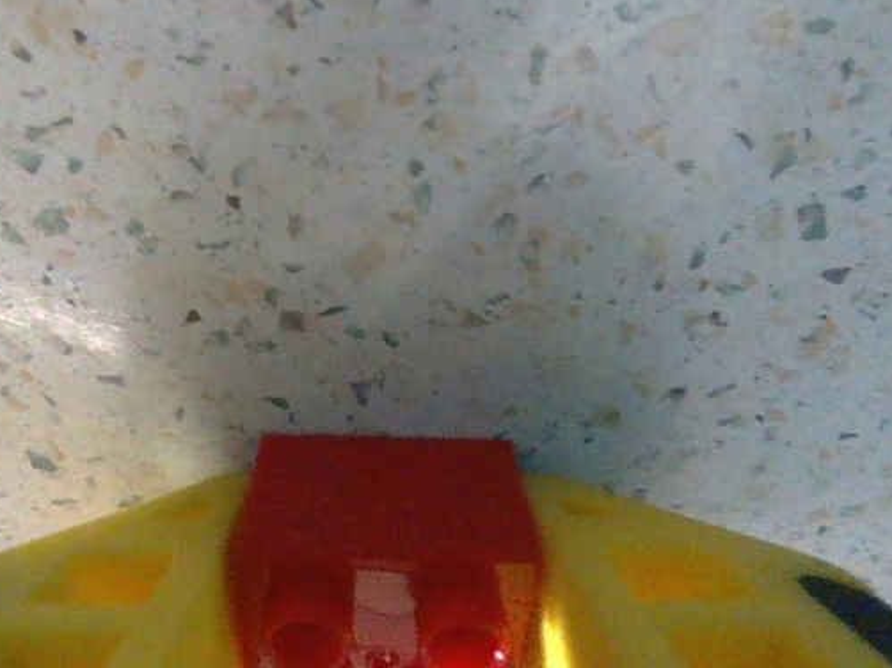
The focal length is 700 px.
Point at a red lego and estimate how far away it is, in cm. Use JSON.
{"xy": [384, 551], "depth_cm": 7.1}
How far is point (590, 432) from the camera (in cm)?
8.8
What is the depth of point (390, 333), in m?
0.082
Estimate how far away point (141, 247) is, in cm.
7.8
